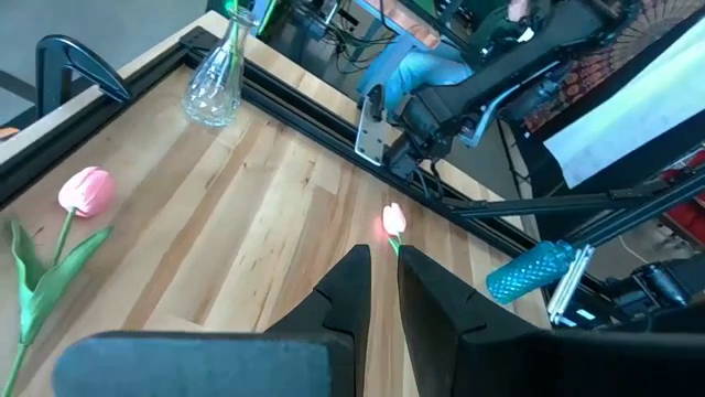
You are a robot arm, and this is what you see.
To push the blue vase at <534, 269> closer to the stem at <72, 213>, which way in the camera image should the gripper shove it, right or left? Left
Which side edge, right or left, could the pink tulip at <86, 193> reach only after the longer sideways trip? Right
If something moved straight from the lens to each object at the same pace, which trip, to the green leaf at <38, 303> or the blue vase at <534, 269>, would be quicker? The green leaf
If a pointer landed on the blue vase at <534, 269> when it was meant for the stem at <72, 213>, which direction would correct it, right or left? Left
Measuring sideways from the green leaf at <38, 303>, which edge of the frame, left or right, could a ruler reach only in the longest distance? Right
